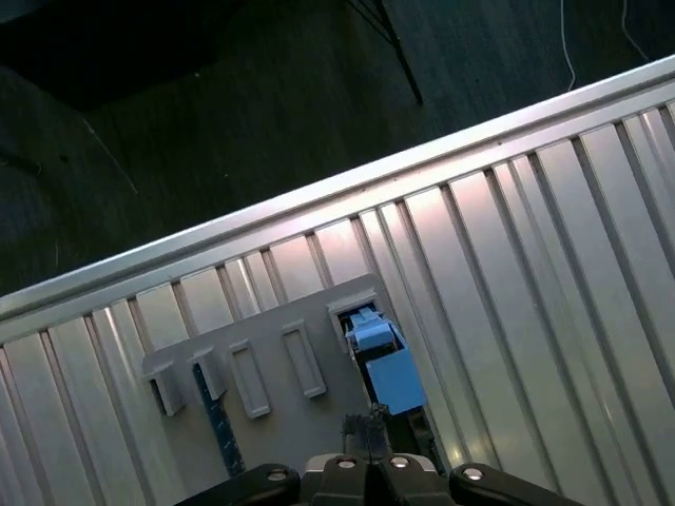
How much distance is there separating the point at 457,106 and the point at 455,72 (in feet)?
0.341

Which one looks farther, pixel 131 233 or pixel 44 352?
pixel 131 233

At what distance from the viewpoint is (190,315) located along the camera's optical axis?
1.140ft

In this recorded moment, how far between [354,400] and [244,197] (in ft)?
2.990

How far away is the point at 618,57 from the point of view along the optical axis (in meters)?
1.205

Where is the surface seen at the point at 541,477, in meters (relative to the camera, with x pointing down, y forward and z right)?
(0.181, 0.340, 0.168)

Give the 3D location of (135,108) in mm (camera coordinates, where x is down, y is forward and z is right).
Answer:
(-423, 1168, -571)

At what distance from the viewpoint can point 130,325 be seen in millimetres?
343

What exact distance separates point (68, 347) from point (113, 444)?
88 millimetres

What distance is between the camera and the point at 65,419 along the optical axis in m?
0.340

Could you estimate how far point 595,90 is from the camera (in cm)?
35.1

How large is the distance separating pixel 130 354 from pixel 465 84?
1158 millimetres

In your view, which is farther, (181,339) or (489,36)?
(489,36)

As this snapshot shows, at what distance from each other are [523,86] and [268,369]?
1197mm

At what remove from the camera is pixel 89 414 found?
34.0cm

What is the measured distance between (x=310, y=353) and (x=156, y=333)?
130 mm

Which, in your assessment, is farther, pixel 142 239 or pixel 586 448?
pixel 142 239

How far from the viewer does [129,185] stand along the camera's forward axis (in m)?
1.161

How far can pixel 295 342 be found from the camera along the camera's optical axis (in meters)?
0.329

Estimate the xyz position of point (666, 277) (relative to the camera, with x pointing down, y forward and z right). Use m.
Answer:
(0.017, 0.344, 0.274)

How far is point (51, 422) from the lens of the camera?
339 mm
